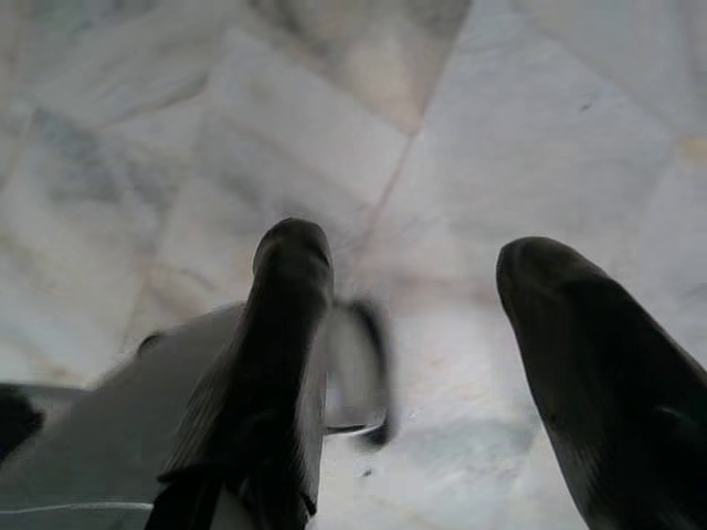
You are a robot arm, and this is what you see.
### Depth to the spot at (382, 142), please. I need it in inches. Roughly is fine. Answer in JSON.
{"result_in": 24}

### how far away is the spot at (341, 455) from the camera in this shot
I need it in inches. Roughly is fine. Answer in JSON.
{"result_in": 25}

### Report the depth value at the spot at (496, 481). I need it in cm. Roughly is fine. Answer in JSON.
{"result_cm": 61}

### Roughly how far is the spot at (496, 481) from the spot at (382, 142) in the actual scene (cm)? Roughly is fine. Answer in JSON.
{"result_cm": 49}

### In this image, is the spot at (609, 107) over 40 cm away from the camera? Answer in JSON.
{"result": true}

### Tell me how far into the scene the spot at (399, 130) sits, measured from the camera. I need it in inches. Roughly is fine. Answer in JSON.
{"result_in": 24}

